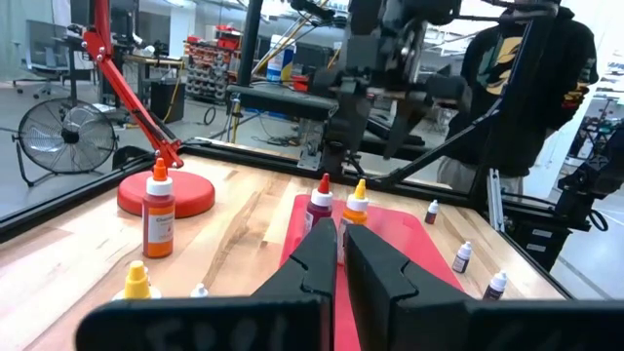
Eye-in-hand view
[request] From the camera's view, if the gripper moved a little rightward, would the space between it and the orange bottle @ (159, 200) get larger or smaller?
[reply] Larger
[request] To hold on to the orange bottle @ (159, 200) with a single half-width crop, which side should I cut away, left or right?
[reply] Right
